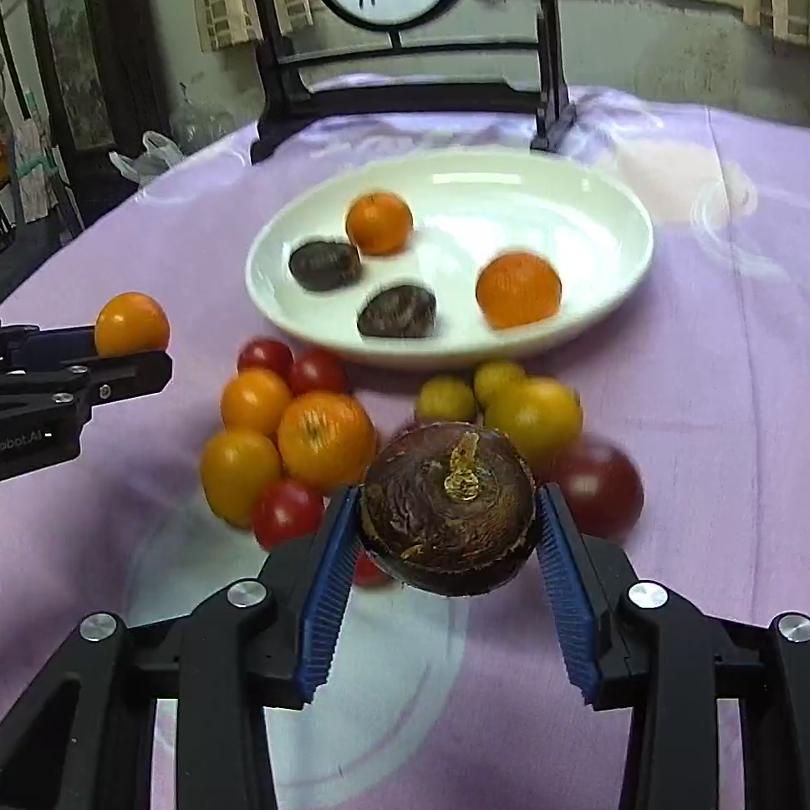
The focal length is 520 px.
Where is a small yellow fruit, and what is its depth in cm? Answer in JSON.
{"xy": [444, 399], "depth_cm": 22.3}
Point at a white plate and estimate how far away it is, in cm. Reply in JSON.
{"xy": [481, 203], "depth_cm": 37.7}
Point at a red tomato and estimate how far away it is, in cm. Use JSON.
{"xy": [290, 508], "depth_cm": 18.6}
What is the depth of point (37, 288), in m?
0.392
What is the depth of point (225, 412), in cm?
22.6
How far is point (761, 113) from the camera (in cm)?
84.1
